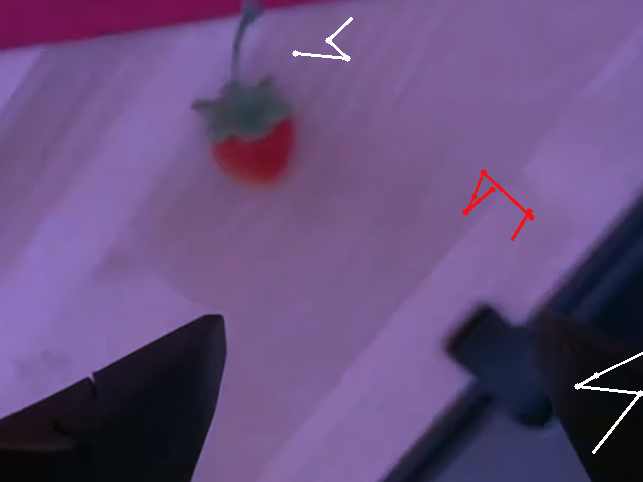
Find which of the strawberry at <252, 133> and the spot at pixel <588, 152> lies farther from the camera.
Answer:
My answer is the spot at pixel <588, 152>.
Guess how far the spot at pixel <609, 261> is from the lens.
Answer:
Roughly 18.6 cm.
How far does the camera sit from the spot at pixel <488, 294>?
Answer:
That's 18.3 cm.
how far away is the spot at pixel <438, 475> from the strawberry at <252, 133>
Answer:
The distance is about 15.9 cm.
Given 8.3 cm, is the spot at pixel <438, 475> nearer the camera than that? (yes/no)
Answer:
no
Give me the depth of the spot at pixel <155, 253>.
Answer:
Looks like 16.5 cm.
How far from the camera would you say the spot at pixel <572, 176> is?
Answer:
It's about 17.5 cm away.
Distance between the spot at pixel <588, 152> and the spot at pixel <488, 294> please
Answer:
Around 6.3 cm, point to point.
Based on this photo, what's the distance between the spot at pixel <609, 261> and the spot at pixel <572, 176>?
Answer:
That's roughly 3.9 cm.
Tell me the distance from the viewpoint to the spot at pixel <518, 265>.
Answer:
That's 18.2 cm.
